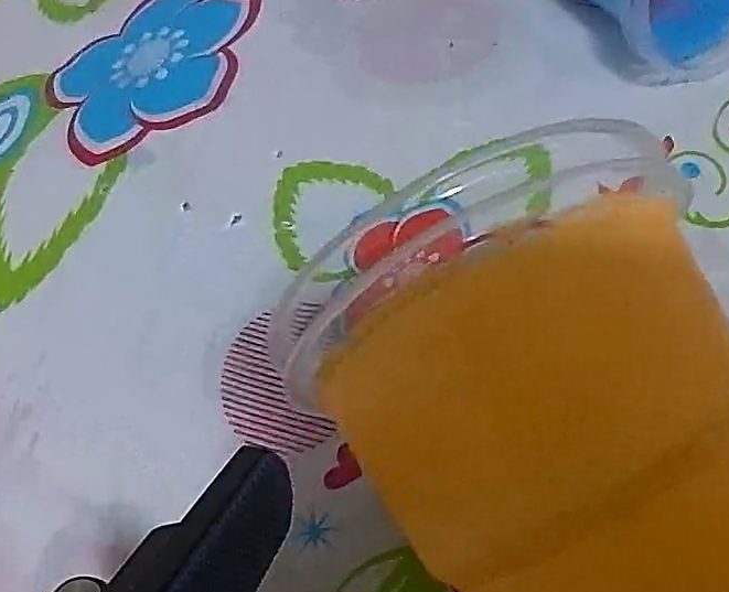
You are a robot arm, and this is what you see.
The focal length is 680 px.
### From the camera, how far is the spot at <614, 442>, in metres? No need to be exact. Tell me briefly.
Looks like 0.08 m.

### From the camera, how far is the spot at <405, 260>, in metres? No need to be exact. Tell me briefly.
Looks like 0.16 m.

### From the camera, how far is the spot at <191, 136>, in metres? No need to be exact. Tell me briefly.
Looks like 0.21 m.

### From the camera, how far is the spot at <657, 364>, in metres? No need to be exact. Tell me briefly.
Looks like 0.08 m.

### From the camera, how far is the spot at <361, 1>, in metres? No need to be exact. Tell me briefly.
Looks like 0.23 m.

